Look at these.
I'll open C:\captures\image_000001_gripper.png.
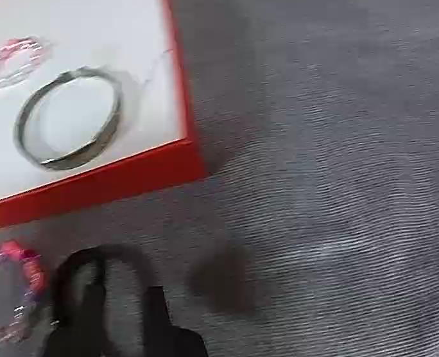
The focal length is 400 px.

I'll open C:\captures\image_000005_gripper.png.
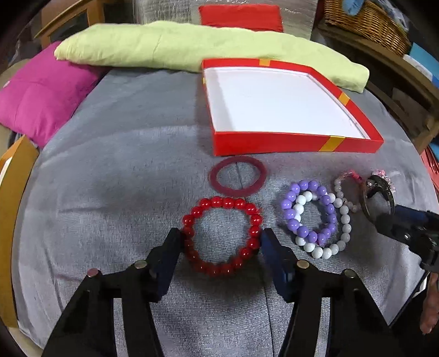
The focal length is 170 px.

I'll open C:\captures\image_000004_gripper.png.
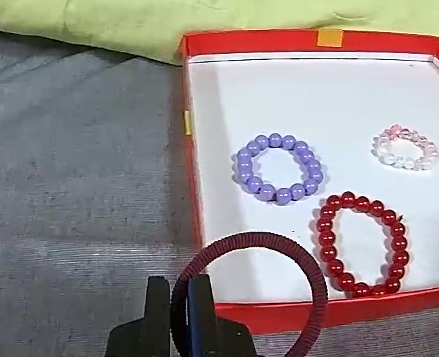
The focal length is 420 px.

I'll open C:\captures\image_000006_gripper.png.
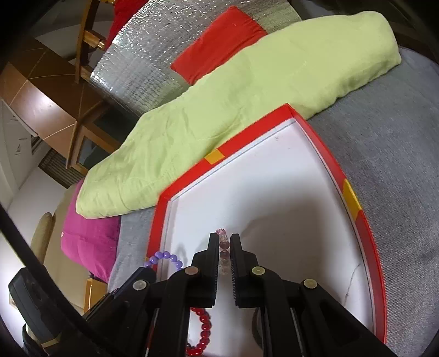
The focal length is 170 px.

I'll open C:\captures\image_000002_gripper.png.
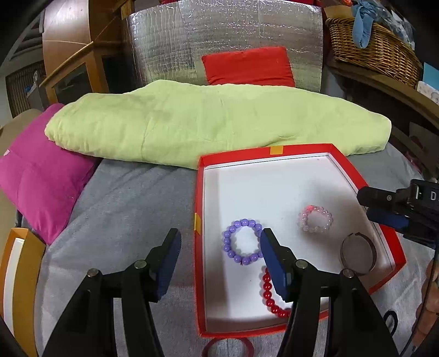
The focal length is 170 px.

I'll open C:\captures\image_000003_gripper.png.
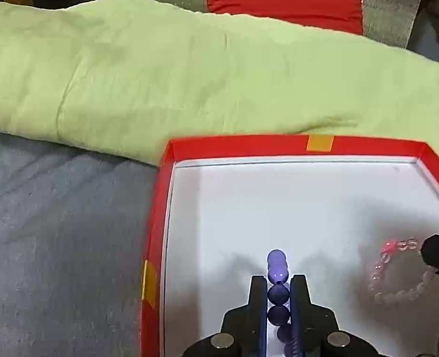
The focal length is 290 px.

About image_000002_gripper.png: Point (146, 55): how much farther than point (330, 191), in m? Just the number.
0.359

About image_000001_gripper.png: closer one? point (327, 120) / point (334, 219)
point (334, 219)

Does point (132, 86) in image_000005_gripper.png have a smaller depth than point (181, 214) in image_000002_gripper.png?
No.

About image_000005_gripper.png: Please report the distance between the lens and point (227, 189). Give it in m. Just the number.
0.146

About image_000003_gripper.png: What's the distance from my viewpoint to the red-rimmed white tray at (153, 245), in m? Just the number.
0.172

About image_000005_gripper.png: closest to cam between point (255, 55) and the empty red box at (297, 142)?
empty red box at (297, 142)

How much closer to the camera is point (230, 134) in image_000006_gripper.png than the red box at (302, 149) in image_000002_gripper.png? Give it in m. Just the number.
0.052

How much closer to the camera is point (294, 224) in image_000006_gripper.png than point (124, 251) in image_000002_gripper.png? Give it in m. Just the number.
0.064

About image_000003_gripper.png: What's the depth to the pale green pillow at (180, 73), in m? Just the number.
0.249

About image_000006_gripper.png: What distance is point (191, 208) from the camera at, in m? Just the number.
0.248

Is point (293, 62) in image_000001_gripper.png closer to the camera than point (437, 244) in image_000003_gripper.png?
No.

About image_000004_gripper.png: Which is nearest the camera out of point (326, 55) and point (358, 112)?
point (358, 112)

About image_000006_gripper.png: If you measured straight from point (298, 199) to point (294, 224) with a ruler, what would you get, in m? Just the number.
0.023

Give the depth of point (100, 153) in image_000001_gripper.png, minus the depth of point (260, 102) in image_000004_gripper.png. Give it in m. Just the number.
-0.137

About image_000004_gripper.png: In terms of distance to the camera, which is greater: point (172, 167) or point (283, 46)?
point (283, 46)

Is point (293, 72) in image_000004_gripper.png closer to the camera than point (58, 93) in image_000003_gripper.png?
No.

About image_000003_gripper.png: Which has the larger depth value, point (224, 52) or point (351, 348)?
point (224, 52)

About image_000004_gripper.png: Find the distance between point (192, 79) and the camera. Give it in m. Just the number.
0.343

